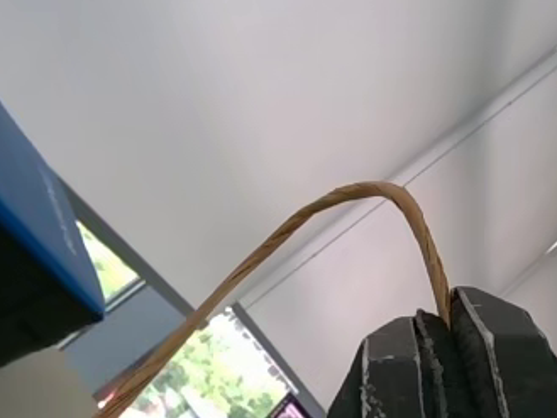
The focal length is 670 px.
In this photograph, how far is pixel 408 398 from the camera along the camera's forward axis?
66 mm

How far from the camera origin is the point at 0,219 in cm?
44.3

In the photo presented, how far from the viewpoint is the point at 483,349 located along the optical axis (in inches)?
2.74

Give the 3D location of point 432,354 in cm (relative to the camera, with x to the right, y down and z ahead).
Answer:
(1.8, 1.7, 7.7)

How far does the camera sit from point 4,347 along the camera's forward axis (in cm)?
54.3

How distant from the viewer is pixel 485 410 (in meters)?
0.062

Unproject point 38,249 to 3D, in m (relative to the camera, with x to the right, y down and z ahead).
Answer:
(-0.160, 0.029, 0.478)

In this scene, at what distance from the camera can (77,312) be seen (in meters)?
0.548

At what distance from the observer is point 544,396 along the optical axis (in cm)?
6.2

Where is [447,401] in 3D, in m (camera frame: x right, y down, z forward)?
(0.018, 0.020, 0.067)

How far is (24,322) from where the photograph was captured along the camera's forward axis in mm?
531

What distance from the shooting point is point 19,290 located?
1.641ft
